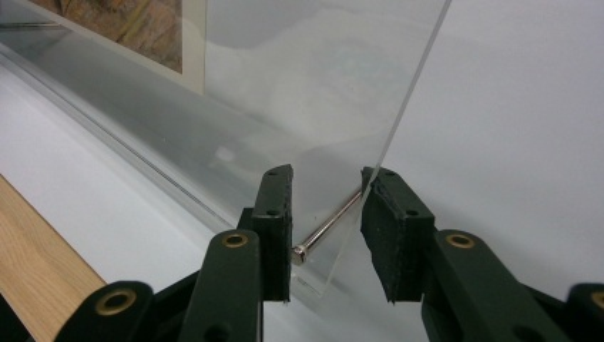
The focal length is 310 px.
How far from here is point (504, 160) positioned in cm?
16.7

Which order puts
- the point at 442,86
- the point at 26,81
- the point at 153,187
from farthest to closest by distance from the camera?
the point at 26,81 → the point at 442,86 → the point at 153,187

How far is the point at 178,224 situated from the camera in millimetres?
162

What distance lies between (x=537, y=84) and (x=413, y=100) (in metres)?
0.081

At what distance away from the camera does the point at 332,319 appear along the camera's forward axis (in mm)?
133

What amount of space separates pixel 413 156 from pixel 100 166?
0.604 feet

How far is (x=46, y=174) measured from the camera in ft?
0.602

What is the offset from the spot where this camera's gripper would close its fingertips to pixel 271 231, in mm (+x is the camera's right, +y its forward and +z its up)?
(-16, -38, -8)

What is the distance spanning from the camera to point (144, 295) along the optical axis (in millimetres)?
56

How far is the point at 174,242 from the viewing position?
155 mm

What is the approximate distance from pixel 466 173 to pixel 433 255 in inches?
4.47

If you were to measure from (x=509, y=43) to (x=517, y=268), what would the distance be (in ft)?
0.572

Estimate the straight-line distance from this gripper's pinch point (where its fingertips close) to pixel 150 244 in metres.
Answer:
0.099

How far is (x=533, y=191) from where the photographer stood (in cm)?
15.5

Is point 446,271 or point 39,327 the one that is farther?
point 39,327

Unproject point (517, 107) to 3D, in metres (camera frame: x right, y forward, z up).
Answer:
(0.133, 0.188, 0.039)

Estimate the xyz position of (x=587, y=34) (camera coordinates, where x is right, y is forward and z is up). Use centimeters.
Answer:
(20.8, 22.5, 9.9)

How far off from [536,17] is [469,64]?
3.42 inches

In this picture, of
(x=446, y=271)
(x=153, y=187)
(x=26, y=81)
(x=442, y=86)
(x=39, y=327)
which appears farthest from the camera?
(x=26, y=81)

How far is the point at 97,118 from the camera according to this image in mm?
214

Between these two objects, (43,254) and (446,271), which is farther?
(43,254)

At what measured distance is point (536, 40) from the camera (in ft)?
0.738

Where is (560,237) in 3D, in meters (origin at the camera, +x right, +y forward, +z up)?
(0.118, 0.140, -0.030)

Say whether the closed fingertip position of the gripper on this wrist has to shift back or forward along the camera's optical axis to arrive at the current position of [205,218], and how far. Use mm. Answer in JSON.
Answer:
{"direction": "forward", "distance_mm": 52}

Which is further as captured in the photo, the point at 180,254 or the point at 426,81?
the point at 426,81

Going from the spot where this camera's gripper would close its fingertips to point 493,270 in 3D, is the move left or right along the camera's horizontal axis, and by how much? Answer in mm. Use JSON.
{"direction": "right", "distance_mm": 28}

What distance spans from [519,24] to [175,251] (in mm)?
290
